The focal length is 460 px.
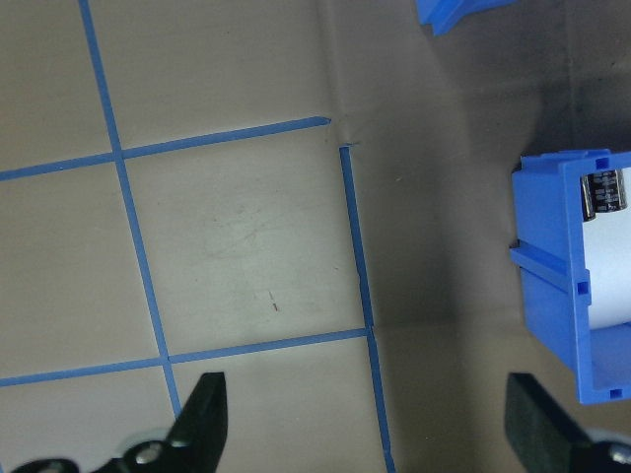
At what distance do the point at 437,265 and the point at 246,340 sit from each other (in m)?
0.233

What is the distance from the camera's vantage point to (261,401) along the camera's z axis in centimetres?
54.2

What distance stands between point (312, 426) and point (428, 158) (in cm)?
33.9

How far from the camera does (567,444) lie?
4.07 inches

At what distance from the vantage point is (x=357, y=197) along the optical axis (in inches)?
19.48

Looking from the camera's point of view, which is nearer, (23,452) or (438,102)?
(438,102)

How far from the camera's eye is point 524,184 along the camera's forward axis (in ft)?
1.491

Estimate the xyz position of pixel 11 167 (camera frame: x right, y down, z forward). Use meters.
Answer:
(-0.341, -0.077, 0.503)

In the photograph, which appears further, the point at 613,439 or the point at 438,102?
the point at 613,439

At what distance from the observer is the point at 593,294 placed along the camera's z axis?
49.7 centimetres

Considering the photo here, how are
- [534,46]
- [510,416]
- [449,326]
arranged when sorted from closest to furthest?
[510,416] → [534,46] → [449,326]

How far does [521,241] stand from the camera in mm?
489

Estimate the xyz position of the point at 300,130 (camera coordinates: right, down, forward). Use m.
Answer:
(-0.021, -0.113, 0.485)

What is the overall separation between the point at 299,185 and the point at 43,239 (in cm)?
29.7

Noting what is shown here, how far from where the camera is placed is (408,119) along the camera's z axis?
0.479 m

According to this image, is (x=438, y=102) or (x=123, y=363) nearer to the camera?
(x=438, y=102)

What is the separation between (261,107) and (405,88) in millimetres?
152

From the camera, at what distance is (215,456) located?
0.130 metres

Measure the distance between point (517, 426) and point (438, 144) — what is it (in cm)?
38.8

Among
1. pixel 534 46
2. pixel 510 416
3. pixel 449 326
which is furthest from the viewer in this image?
pixel 449 326

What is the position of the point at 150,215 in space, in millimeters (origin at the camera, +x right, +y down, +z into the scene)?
(-188, -24, 507)

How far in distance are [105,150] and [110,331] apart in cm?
20.9

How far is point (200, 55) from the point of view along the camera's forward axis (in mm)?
475
